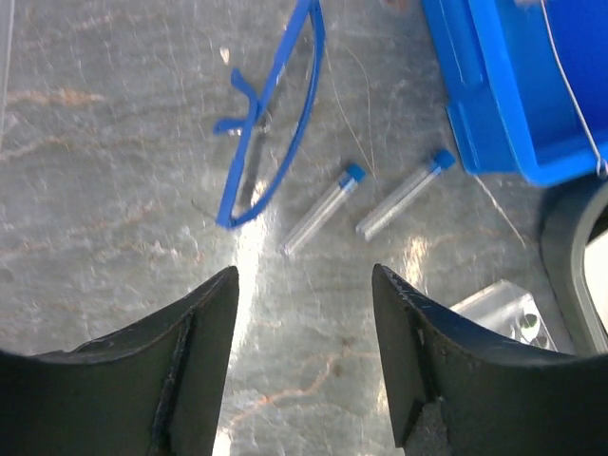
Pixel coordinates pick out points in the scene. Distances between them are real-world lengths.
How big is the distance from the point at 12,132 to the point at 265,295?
22.1 cm

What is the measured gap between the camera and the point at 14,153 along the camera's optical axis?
0.271m

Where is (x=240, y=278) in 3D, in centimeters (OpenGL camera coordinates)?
(-5.3, -3.8, -28.6)

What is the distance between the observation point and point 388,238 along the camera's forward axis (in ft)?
0.924

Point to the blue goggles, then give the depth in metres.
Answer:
[256,112], 0.259 metres

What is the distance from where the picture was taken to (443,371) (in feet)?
0.232

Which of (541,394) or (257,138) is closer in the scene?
(541,394)

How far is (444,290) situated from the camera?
0.288 meters

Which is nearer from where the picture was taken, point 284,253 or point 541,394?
point 541,394

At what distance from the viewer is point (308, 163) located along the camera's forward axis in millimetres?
273

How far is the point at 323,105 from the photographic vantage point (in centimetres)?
26.8

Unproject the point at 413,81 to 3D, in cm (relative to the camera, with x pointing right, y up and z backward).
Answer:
(7.5, 10.6, -26.5)

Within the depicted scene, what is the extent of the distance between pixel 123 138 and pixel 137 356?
24.7 cm

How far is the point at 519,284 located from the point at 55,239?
0.359 meters

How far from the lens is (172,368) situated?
78 mm

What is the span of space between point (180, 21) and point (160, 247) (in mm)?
163

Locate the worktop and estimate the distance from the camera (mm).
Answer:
[114, 189], 275 mm

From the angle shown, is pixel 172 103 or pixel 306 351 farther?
pixel 306 351

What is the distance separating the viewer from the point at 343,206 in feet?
0.912
